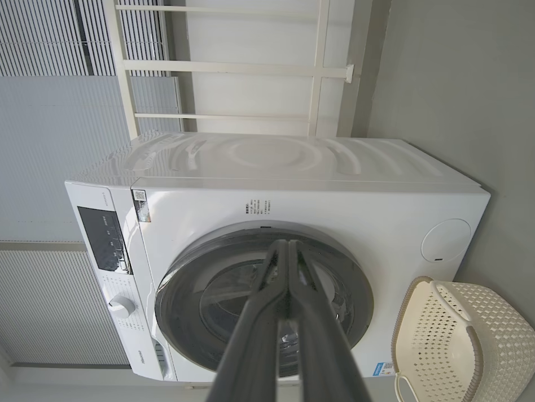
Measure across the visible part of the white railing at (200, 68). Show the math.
Actual size: about 84.8 cm
Edges: (116, 69), (353, 68)
Size in pixels = sqrt((353 - 116)^2 + (69 - 68)^2) = 237 px
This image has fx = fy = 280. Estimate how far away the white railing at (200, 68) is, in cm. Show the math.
Depth = focal length * actual size / size in pixels = 280 * 84.8 / 237 = 100.2 cm
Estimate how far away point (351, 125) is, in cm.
104.3
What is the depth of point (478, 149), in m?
0.55
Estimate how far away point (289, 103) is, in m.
1.11
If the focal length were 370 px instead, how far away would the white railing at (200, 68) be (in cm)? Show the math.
Depth = focal length * actual size / size in pixels = 370 * 84.8 / 237 = 132.4 cm
